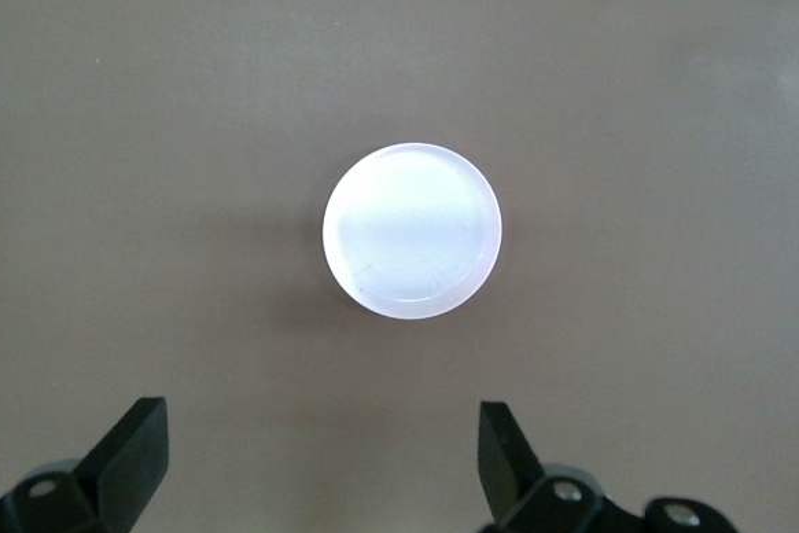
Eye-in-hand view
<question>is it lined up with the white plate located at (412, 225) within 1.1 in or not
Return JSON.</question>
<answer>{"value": false}</answer>
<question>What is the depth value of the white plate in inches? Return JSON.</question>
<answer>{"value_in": 22.0}</answer>
